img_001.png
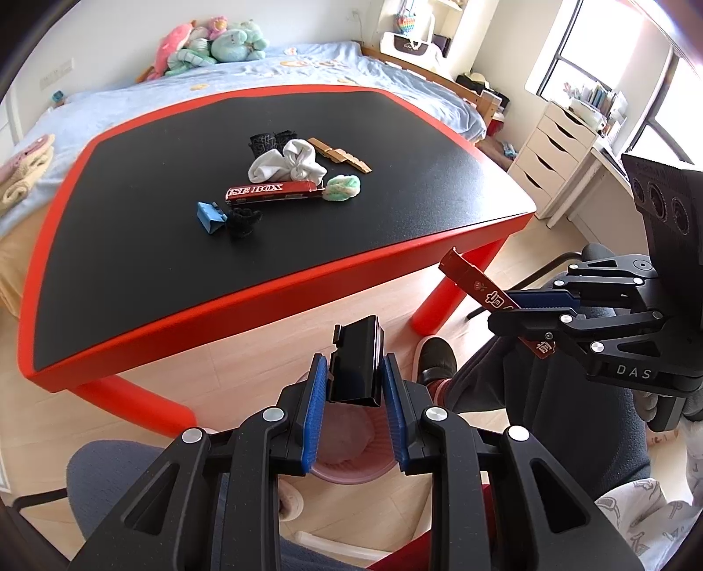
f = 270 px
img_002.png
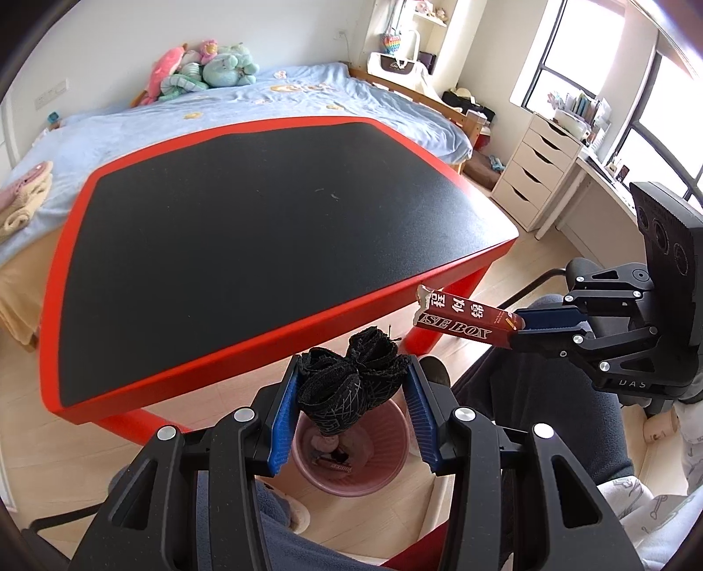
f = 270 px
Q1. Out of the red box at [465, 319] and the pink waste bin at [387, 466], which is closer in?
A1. red box

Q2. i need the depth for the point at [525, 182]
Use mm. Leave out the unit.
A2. 1273

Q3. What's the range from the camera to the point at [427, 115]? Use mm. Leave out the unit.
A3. 930

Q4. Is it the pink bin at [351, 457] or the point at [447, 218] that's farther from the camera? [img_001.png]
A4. pink bin at [351, 457]

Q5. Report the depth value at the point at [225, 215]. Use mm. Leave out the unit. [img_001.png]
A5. 207

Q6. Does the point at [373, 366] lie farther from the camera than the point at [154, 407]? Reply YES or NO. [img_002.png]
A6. NO

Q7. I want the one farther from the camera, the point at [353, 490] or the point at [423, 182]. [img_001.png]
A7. point at [353, 490]

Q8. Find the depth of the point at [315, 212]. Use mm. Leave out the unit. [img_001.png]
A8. 238

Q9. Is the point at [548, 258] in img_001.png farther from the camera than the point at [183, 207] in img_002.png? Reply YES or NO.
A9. YES

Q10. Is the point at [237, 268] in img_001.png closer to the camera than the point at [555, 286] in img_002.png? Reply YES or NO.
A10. YES

